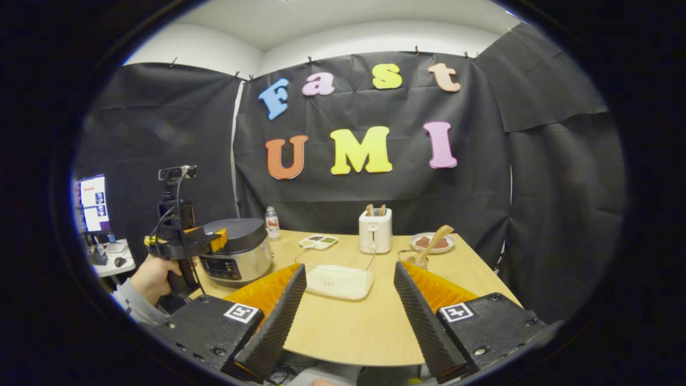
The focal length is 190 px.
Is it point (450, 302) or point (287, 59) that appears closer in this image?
point (450, 302)

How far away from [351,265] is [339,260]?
0.066m

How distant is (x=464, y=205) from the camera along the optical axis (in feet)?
2.996

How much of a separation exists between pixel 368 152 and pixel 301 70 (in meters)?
0.955

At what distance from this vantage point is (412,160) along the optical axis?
99.5cm

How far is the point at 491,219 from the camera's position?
2.818ft

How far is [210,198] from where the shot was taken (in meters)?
0.998

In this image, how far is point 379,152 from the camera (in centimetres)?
105.6

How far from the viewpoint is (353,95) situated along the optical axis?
1079 millimetres

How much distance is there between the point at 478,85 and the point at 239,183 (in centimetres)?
192.5

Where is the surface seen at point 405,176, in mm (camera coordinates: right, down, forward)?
(351, -104, 1007)

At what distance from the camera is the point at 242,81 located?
1.131 meters

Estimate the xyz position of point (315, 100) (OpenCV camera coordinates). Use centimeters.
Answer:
(-19.3, -72.0, 112.5)

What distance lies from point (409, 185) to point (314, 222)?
0.625 meters

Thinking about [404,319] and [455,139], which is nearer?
[404,319]

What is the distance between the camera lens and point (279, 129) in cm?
118.7

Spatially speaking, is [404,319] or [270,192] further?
[270,192]
